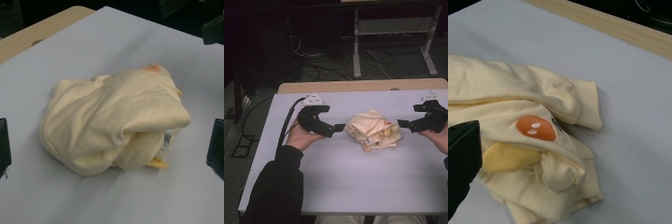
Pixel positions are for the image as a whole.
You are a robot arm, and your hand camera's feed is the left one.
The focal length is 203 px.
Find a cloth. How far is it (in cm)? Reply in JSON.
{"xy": [112, 123], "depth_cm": 16.3}
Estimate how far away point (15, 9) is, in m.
2.043
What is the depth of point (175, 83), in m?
0.360
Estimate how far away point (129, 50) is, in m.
0.424
